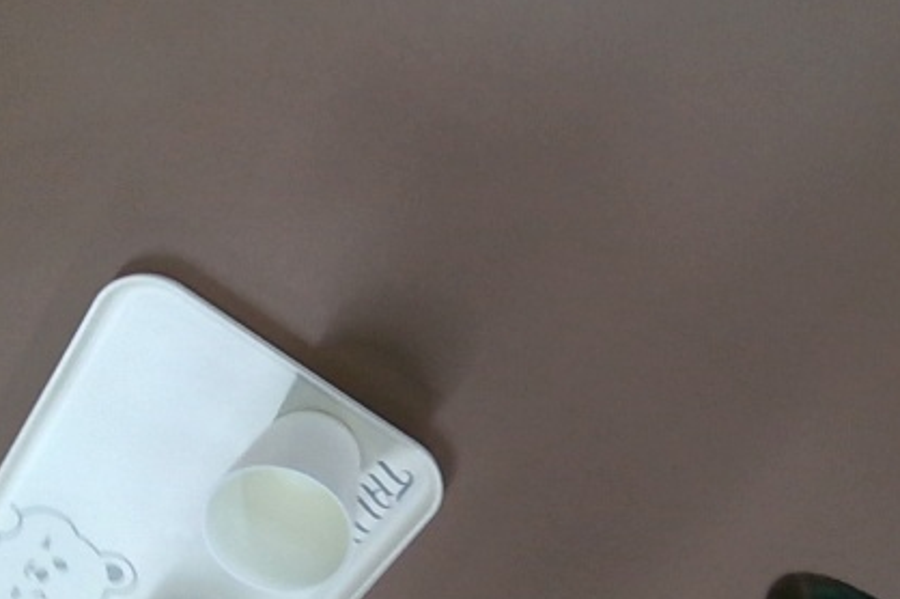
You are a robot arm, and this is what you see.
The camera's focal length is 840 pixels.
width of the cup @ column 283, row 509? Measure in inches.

2.7

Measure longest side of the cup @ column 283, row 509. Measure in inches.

3.8

